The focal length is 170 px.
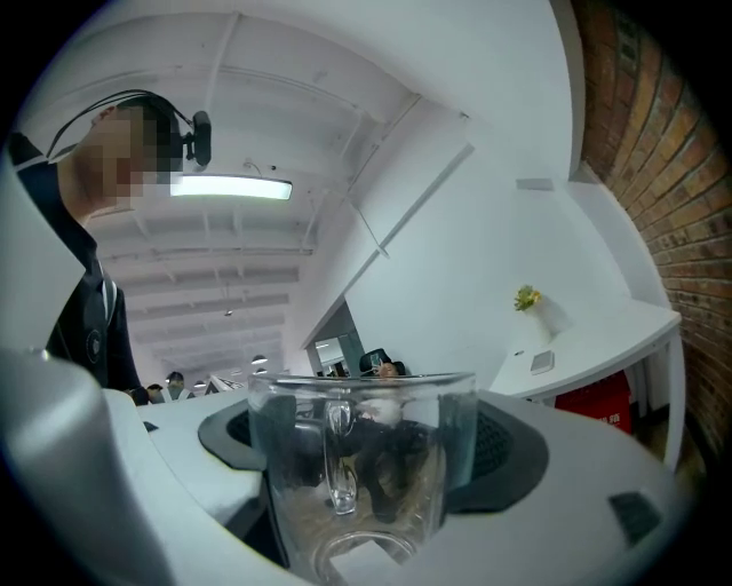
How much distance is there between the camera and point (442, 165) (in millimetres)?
1098

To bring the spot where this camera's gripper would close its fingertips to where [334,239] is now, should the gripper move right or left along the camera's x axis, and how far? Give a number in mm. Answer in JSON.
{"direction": "left", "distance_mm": 465}

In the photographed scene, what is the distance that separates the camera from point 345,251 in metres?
2.234

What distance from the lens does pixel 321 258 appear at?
111.68 inches

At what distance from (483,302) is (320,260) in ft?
8.158

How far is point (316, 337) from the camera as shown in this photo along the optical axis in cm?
427.5

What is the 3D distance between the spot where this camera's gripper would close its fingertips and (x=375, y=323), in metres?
1.899

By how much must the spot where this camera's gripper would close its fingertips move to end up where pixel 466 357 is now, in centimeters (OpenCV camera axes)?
(76.5, 42.3, 106.6)

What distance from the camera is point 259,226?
232.9 centimetres

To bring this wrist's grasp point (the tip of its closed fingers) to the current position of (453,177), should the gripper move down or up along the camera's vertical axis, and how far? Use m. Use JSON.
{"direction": "up", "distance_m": 0.957}

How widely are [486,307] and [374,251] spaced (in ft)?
3.914

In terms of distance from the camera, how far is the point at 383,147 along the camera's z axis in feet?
4.959

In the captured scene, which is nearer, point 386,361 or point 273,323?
point 386,361

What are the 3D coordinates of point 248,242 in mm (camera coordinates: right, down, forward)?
(-1803, -814, 2293)

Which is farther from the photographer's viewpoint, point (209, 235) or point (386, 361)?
point (209, 235)

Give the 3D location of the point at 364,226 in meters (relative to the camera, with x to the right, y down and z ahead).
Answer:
(-0.026, -0.791, 1.897)

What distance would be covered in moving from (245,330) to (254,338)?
0.476 m

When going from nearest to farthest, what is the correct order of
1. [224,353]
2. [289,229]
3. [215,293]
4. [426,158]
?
[426,158]
[289,229]
[215,293]
[224,353]

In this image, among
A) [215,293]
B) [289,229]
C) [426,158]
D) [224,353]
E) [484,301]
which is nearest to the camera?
[484,301]

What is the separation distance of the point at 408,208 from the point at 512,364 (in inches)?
54.29

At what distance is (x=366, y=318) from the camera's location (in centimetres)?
211.8

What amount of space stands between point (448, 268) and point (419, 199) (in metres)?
0.635

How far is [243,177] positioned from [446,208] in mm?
1726

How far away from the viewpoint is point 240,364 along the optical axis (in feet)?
16.308

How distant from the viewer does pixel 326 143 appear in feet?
5.232

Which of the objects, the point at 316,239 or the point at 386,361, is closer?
the point at 386,361

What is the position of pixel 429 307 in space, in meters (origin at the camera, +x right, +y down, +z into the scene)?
(0.531, 0.103, 1.411)
